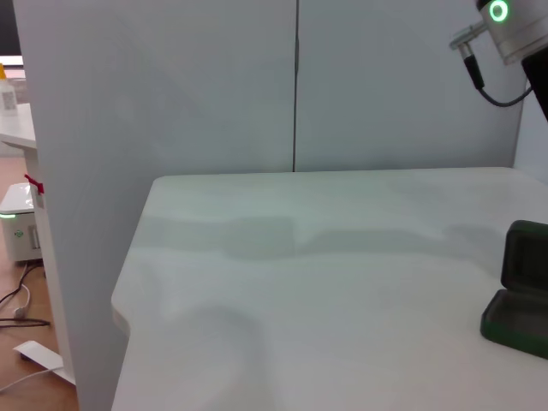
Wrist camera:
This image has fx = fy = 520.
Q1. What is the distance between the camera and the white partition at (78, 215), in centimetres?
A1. It's 82.0 centimetres away.

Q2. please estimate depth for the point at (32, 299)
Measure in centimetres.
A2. Roughly 197.1 centimetres.

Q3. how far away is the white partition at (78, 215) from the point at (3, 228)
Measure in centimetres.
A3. I get 161.8 centimetres.

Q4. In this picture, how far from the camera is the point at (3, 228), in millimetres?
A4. Its depth is about 2199 millimetres.

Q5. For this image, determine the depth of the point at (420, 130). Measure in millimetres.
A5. Close to 875 millimetres.

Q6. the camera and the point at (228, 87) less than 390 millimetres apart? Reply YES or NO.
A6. NO

